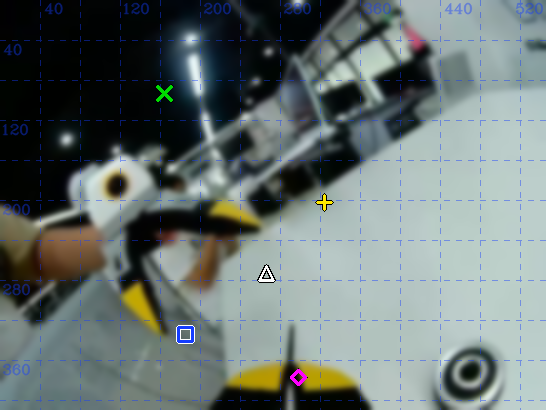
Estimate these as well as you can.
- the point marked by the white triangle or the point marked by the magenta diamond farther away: the point marked by the white triangle
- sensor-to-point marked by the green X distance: 278.4 cm
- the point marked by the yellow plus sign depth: 49.8 cm
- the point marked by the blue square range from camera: 26.2 cm
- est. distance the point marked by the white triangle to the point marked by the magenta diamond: 28.3 cm
